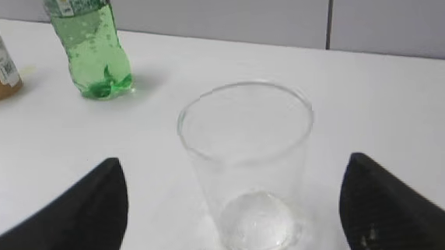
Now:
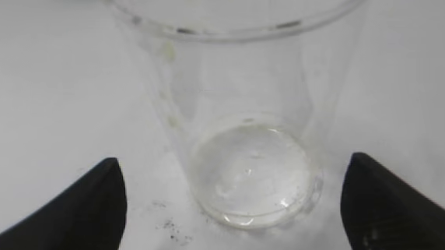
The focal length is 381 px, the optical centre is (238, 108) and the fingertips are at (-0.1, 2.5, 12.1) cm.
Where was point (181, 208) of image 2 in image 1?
out of view
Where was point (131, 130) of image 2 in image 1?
[175, 203]
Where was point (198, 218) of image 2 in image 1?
out of view
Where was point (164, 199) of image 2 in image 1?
[205, 247]
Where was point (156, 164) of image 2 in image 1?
[196, 225]
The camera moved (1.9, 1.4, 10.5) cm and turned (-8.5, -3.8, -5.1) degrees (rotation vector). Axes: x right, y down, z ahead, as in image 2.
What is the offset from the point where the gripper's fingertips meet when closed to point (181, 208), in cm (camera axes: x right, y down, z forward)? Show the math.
In image 1: out of view, so can't triangulate
Estimated depth: about 15.4 cm
Right of the camera = (x - centre x) * depth / focal length = (181 - 238) * 15.4 / 381 = -2.3 cm
Down from the camera = (y - centre y) * depth / focal length = (208 - 108) * 15.4 / 381 = 4.0 cm
From the fingertips = (right, down, depth) - fingertips = (-2.3, 4.0, 15.4) - (-0.1, 2.5, 12.1) = (-2.2, 1.5, 3.3) cm
Is that point where the fingertips would close? no
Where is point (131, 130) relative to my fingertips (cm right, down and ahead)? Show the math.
In image 1: (175, 203)
Lens distortion: small
With the camera's turn undone = (175, 203) rotated by (8.5, 3.8, 5.1) degrees = (196, 140)
Disparity in x = 196 - 131 = 65 px
Pixels from centre = 196 - 238 = -42 px
Depth = (focal length * move right - pixels from centre * move ahead) / disparity = (381 * 1.9 - (-42) * 10.5) / 65 = (723.9 - (-441)) / 65 = 1164.9 / 65 = 17.9 cm
Right of the camera = (x - centre x) * depth / focal length = (131 - 238) * 17.9 / 381 = -5.0 cm
Down from the camera = (y - centre y) * depth / focal length = (130 - 108) * 17.9 / 381 = 1.0 cm
From the fingertips = (right, down, depth) - fingertips = (-5.0, 1.0, 17.9) - (-0.1, 2.5, 12.1) = (-4.9, -1.5, 5.8) cm
Is that point where the fingertips would close? no
